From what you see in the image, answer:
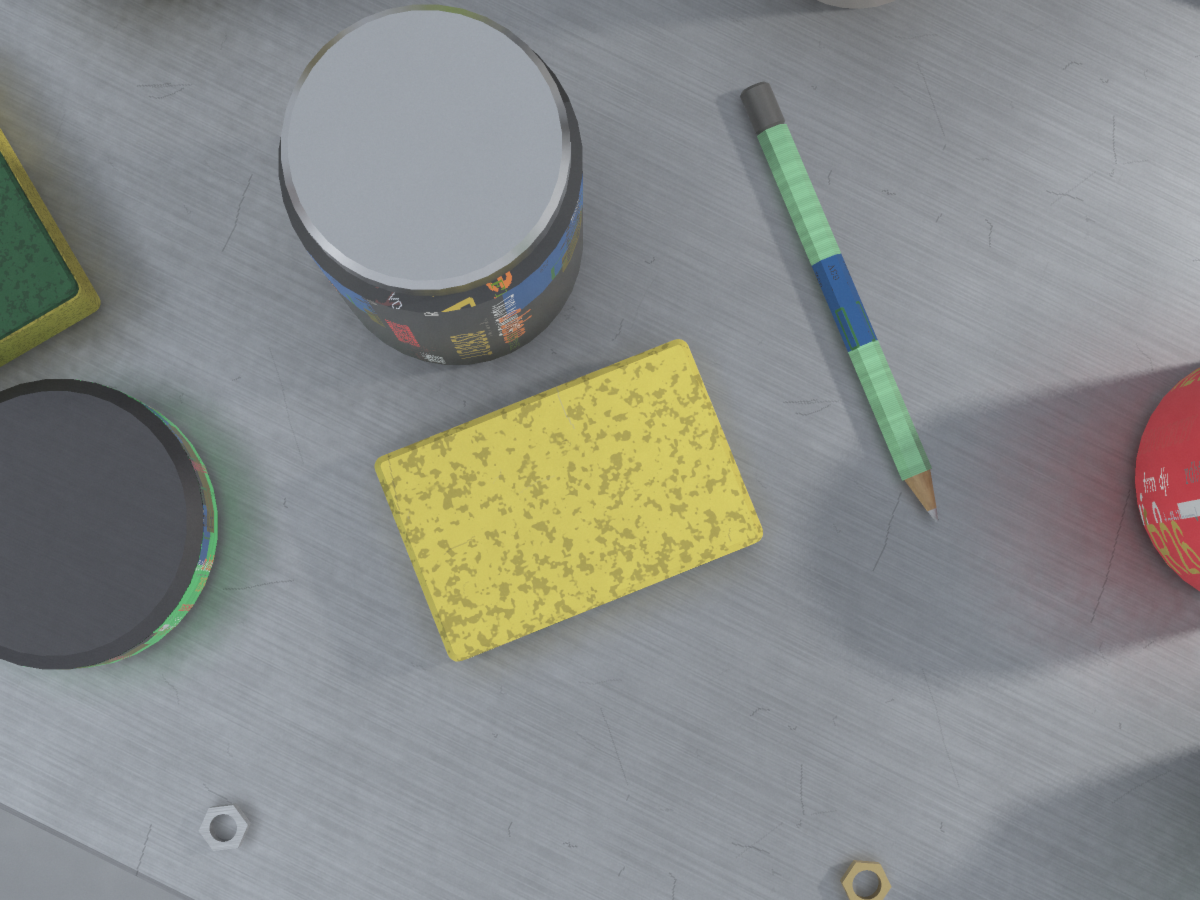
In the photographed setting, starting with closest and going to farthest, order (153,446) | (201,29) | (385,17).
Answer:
(385,17), (153,446), (201,29)

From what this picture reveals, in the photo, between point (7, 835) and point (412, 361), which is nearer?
point (412, 361)

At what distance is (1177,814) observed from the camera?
0.679m

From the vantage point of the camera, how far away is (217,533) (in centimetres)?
67.8

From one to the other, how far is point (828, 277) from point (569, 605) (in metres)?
0.129

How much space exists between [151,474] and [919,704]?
9.46 inches

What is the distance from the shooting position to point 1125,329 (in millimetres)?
690

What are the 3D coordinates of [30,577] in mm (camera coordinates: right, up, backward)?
(-165, -37, -647)

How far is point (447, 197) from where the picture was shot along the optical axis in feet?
1.792

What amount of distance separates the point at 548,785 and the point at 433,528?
0.292 feet

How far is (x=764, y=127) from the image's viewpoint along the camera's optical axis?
0.685 metres

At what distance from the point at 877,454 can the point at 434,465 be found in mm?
137

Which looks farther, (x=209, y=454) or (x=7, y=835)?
(x=7, y=835)

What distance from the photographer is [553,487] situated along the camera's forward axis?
65.5cm

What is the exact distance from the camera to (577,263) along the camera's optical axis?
661 mm

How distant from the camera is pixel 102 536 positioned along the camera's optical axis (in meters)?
0.648

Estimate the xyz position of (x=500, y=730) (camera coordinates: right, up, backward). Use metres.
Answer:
(-0.030, -0.085, -0.680)
